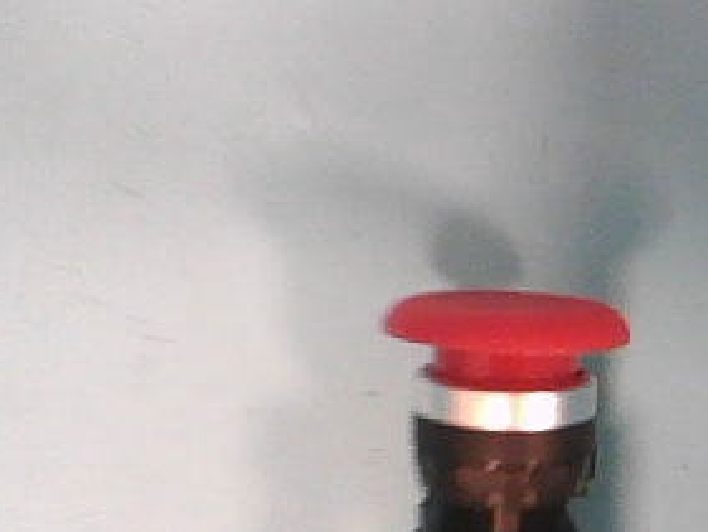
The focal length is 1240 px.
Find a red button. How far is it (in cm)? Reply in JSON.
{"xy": [502, 339], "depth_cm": 19.0}
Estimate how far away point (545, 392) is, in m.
0.195
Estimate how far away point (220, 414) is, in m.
0.230
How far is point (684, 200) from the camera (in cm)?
23.2
